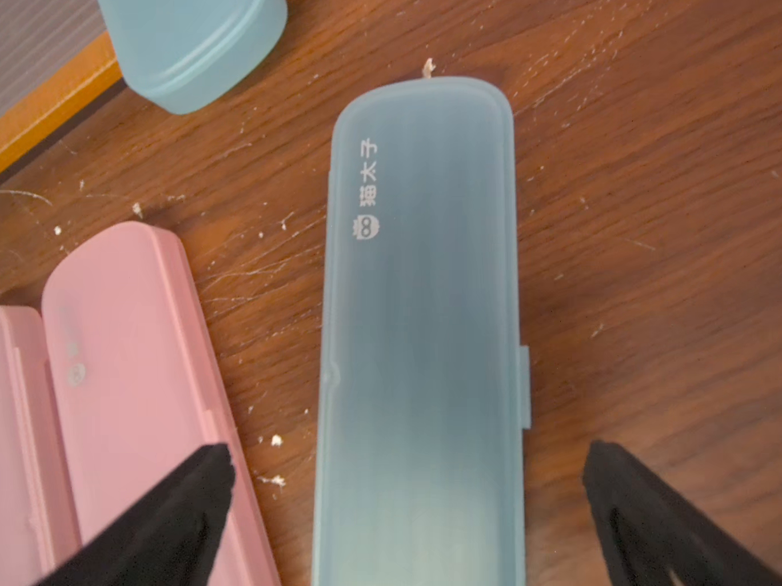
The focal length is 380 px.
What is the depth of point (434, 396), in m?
0.133
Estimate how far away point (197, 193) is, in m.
0.199
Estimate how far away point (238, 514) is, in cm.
15.4
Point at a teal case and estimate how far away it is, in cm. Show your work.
Location: (423, 393)
Endpoints: (322, 331), (519, 338)
Apparent size = √((519 − 322)² + (338 − 331)²) = 197 px
True size ≈ 7.1 cm
Depth = focal length × true size / apparent size = 380 × 7.1 / 197 = 13.7 cm
